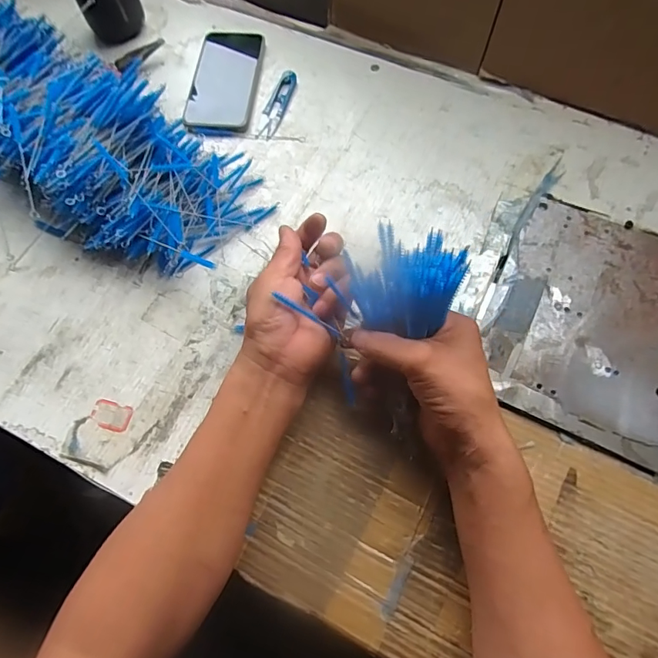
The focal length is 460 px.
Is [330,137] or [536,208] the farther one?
[330,137]

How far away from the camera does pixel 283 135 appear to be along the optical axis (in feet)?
1.789

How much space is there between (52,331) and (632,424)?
0.531m

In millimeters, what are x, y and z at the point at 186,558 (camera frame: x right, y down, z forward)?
(-98, 158, 316)

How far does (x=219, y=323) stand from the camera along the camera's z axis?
0.445 m

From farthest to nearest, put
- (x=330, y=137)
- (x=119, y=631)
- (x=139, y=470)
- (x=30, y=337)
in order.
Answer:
(x=330, y=137) → (x=30, y=337) → (x=139, y=470) → (x=119, y=631)

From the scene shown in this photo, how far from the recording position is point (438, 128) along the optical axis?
54.4cm

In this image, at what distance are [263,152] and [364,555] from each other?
1.412ft

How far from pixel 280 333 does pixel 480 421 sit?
15.9cm

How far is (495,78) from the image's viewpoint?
570 millimetres

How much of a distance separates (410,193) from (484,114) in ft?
0.494

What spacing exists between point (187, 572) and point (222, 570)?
0.027 meters

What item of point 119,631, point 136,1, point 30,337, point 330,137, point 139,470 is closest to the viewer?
point 119,631

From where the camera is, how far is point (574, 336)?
417 millimetres

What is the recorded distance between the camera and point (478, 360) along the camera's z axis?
0.335 m

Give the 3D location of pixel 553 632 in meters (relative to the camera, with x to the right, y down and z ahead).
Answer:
(0.133, 0.181, 0.274)

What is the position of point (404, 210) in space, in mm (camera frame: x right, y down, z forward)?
(81, -127, 495)

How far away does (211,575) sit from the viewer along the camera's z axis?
0.326 meters

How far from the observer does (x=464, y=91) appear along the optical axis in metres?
0.571

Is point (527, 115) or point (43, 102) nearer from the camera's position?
point (43, 102)

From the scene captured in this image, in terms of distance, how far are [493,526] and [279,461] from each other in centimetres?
17.5

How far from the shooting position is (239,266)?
472mm
